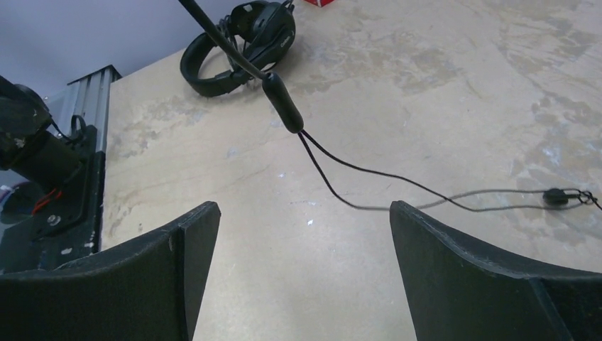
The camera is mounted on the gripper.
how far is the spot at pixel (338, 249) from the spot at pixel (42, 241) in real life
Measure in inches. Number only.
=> 14.4
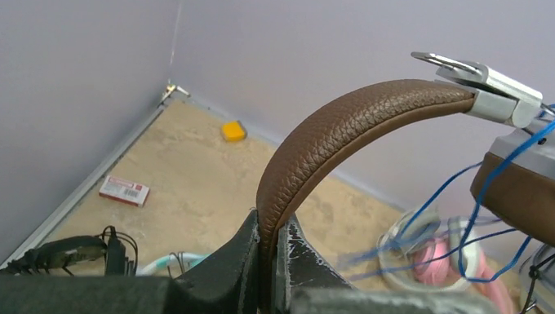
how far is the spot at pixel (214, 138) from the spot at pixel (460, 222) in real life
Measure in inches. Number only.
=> 21.6
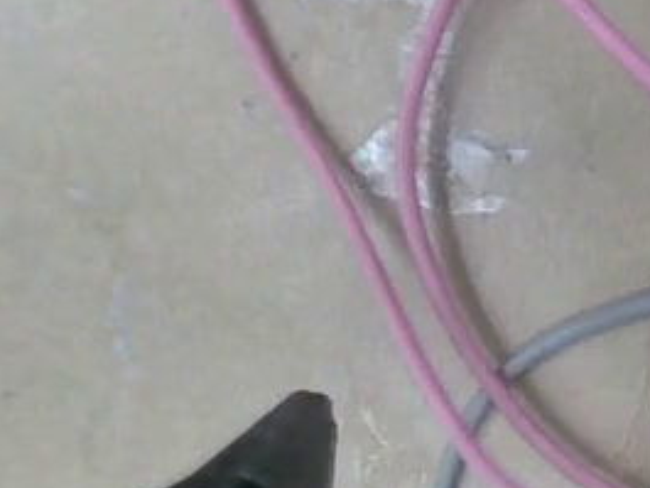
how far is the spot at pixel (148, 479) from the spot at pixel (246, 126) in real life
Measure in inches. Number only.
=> 3.3
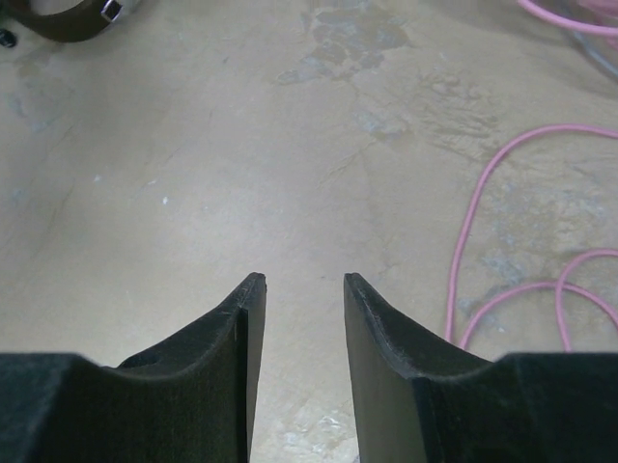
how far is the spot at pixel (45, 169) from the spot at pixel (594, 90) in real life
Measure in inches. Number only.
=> 18.6
